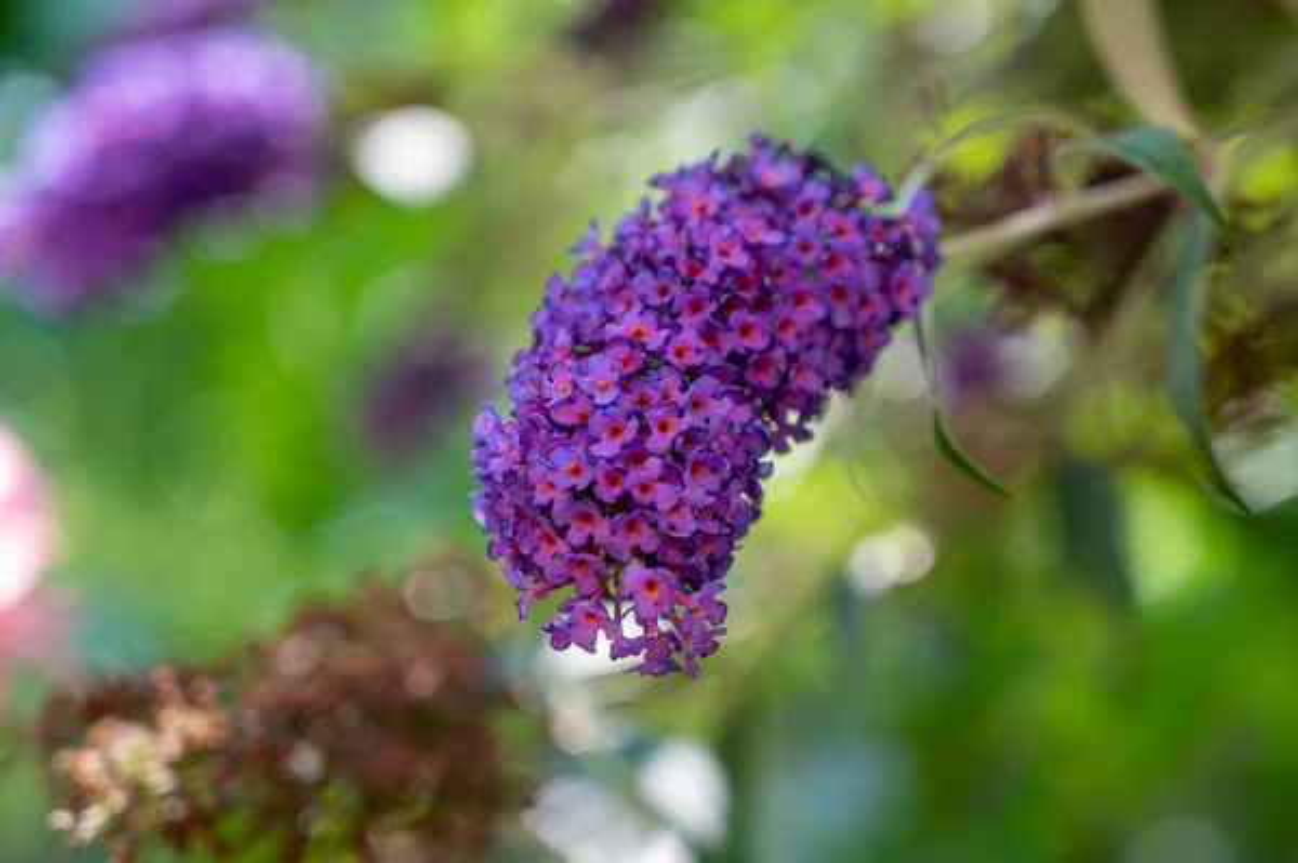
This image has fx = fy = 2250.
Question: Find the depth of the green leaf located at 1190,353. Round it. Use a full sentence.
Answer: The z-distance from the camera to the green leaf located at 1190,353 is 47 centimeters.

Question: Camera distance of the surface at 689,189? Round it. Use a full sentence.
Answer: The camera sees the surface at 689,189 at a depth of 45 centimeters.

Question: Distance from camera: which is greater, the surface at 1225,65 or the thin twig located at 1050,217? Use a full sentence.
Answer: Comparing the thin twig located at 1050,217 and the surface at 1225,65, the more distant object is the surface at 1225,65.

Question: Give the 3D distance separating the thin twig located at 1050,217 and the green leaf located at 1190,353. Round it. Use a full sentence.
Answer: The distance from the thin twig located at 1050,217 to the green leaf located at 1190,353 is 5 centimeters.

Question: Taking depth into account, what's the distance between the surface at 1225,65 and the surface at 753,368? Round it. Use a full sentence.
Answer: The surface at 1225,65 and the surface at 753,368 are 27 centimeters apart.

